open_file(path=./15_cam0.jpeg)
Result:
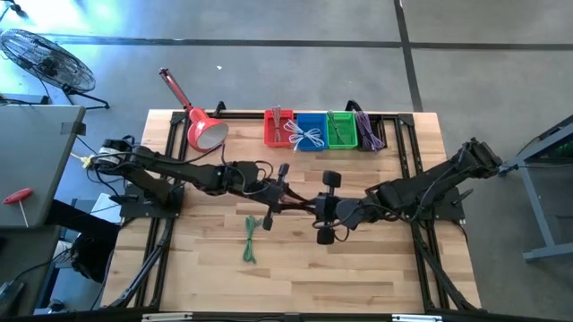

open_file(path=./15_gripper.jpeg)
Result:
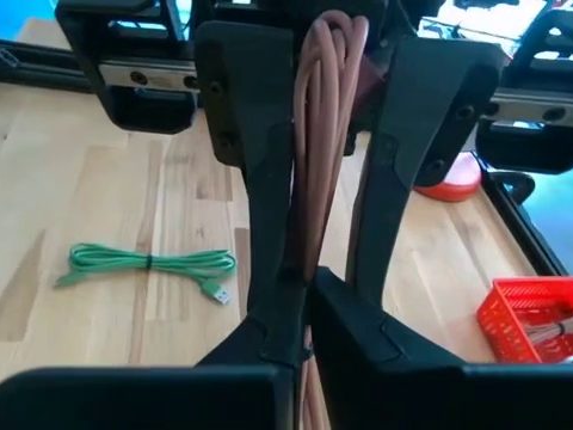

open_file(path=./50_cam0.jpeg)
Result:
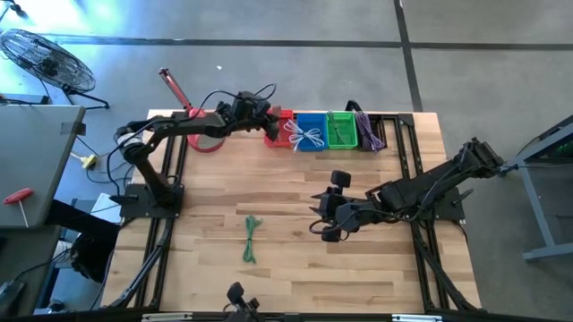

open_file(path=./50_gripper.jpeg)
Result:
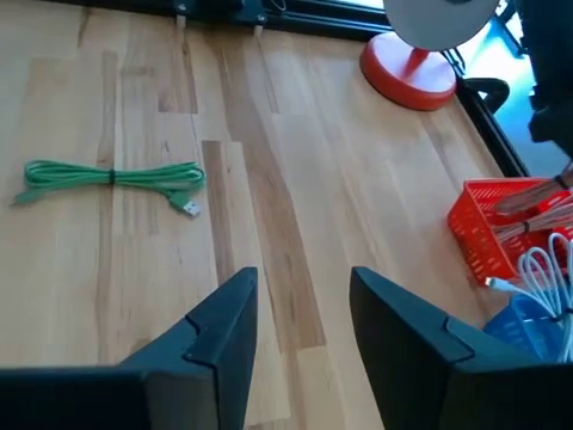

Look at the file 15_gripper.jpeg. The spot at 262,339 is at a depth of 6.5 cm.
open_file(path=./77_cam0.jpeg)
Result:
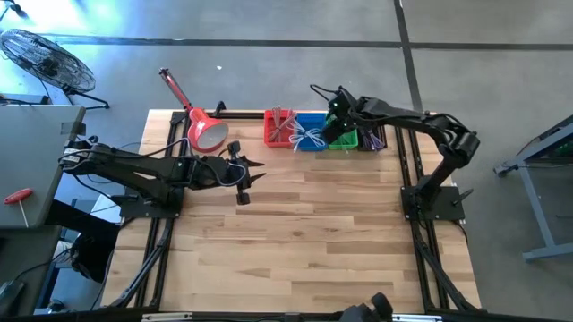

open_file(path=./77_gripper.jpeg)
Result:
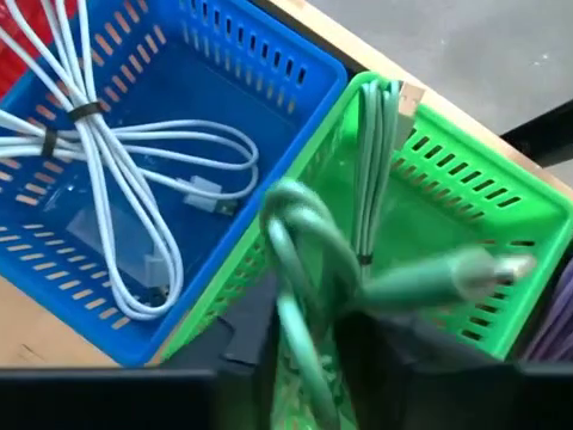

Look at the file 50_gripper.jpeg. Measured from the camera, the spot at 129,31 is 48.2 cm away.
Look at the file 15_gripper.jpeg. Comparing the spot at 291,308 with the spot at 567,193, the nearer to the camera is the spot at 291,308.
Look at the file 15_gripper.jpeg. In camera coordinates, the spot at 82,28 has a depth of 12.3 cm.
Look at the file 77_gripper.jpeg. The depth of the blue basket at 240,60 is 19.9 cm.
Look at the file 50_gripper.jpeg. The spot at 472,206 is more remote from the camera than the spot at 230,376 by 34.8 cm.
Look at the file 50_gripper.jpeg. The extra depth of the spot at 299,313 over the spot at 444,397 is 28.7 cm.
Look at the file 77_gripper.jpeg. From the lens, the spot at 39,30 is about 17.5 cm away.
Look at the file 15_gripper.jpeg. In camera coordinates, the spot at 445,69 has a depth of 10.5 cm.
